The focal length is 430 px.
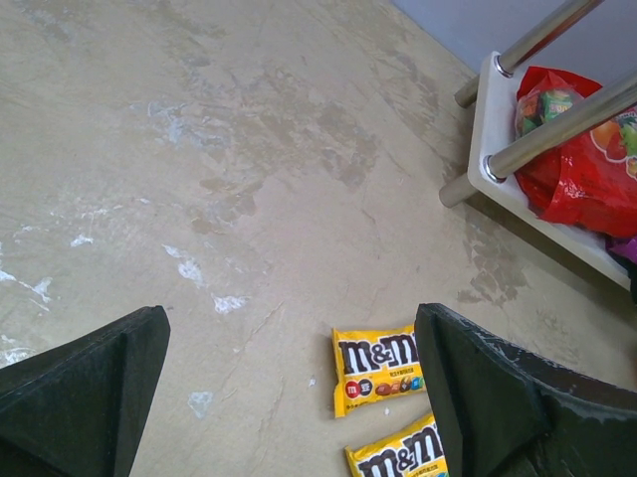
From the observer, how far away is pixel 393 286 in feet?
1.28

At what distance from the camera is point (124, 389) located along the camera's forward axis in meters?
0.11

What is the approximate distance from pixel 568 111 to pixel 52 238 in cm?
39.4

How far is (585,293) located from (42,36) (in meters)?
0.62

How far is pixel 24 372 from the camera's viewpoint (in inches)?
3.39

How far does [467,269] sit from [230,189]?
0.844ft

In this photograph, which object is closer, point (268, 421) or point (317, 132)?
point (268, 421)

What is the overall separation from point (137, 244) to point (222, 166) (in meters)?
0.10

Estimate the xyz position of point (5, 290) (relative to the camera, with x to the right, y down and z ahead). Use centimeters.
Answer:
(-18.8, 3.1, 25.1)

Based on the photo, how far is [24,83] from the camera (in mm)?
298

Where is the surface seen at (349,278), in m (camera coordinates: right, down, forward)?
(0.027, 0.035, 0.372)

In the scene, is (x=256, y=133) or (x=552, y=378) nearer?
(x=552, y=378)

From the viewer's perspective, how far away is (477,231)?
475mm

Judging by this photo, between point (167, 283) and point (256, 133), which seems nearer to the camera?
point (167, 283)

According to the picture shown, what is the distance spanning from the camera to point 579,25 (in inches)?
21.00

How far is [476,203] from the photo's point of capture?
490 mm

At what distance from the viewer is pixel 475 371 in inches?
3.89
